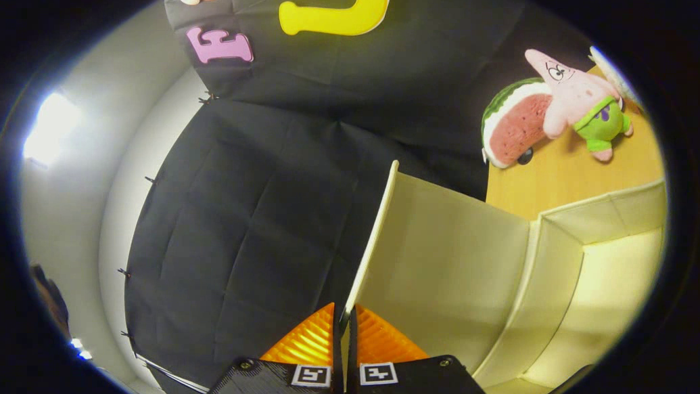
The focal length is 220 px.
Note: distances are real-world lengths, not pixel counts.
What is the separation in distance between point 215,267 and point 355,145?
0.843 metres

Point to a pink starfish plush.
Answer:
[573, 96]

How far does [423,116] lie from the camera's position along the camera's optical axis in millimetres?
707

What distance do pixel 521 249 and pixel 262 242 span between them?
81.0 centimetres

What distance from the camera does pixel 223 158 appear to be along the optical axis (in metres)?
0.906

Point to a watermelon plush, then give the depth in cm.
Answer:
(513, 131), 35.3 cm

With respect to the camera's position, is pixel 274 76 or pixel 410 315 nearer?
pixel 410 315

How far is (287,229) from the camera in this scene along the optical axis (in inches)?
32.22

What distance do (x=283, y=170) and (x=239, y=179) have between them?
0.197m

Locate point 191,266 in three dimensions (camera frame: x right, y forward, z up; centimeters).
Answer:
(-66.8, 71.2, -31.4)

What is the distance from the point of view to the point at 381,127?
0.892 m

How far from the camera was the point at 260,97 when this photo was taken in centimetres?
96.6

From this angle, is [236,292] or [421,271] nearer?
[421,271]

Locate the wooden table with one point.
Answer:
[577,171]

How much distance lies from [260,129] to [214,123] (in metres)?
0.313

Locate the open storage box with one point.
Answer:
[590,283]

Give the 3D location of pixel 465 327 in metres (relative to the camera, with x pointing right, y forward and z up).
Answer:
(0.110, 0.152, -0.136)

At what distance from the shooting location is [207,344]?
58.9 cm

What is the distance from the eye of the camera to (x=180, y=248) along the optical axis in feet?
2.407

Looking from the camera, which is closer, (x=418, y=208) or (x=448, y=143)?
(x=418, y=208)

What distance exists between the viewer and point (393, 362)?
6.7 centimetres
